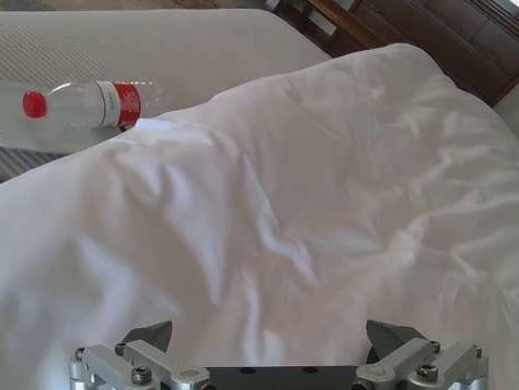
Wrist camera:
To fit around the bottle, the fingers should spread six centimetres.
As far as I can tell, the white duvet is fifty centimetres from the camera.
A ruler laid along the bottle would read about twenty centimetres.
